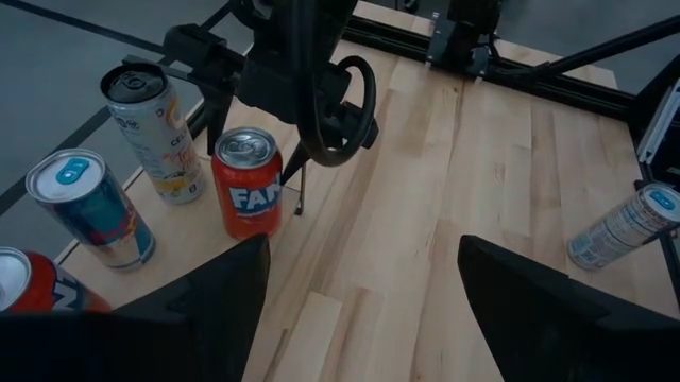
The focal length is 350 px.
A gripper sweeps horizontally across the image from the right edge to the left edge. Which does it pass first, the white can near <645, 215> or the blue can near <74, 189>? Return JSON.
Answer: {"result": "the white can"}
Pulled directly away from the camera, would the blue can near <74, 189> lead the way ahead of the white can near <645, 215>? Return JSON.
Answer: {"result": "no"}
If a wiper moved rightward across the whole photo, which would it pass later, the white can near <645, 215> or the blue can near <74, 189>? Return JSON.
Answer: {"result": "the white can"}
With equal real widths, which would appear narrower in the image: the white can near <645, 215> or the blue can near <74, 189>? Return JSON.
Answer: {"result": "the white can"}
